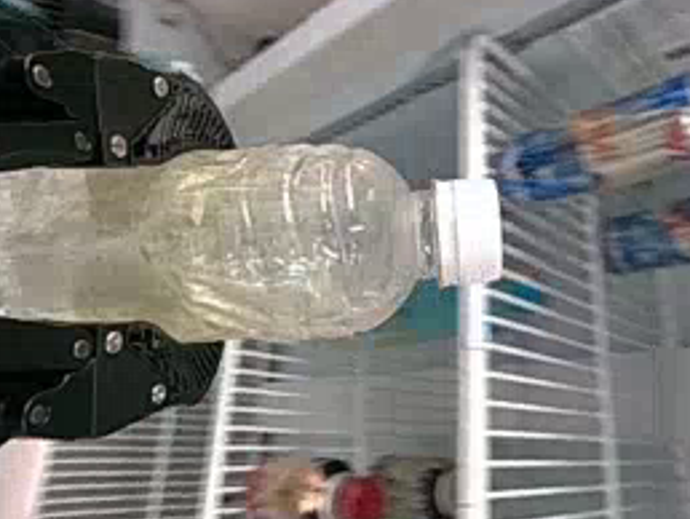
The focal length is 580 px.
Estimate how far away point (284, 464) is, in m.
0.49
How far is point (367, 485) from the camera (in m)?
0.46
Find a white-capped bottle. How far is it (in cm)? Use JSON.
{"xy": [274, 242], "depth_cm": 14.0}
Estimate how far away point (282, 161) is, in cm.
14.8
